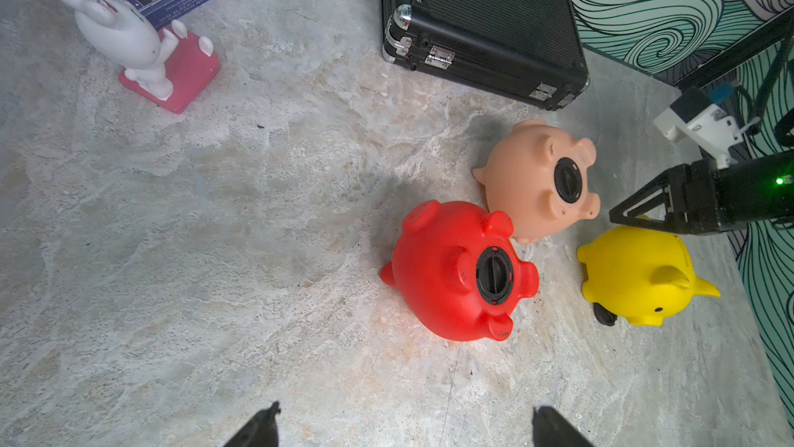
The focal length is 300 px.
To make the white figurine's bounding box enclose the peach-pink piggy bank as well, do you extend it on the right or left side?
right
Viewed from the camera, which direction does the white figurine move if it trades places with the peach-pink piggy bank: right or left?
right
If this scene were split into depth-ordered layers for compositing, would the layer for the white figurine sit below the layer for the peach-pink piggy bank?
no
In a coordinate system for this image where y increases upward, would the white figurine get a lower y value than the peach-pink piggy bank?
no
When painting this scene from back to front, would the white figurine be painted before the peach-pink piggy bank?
no
